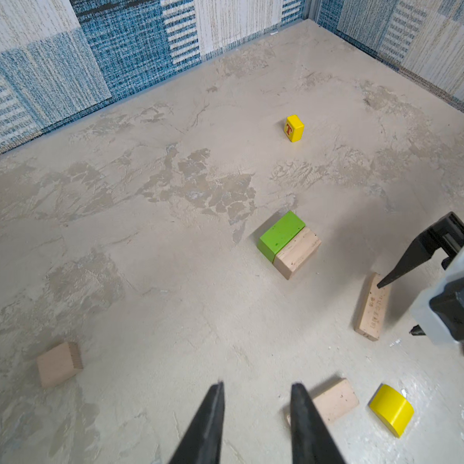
Which horizontal direction in the camera image points from the tan block at 297,252 toward the small tan cube at 60,363: left or right? Left
Would the small tan cube at 60,363 sit on the right once the photo is rotated through 180 degrees? Yes
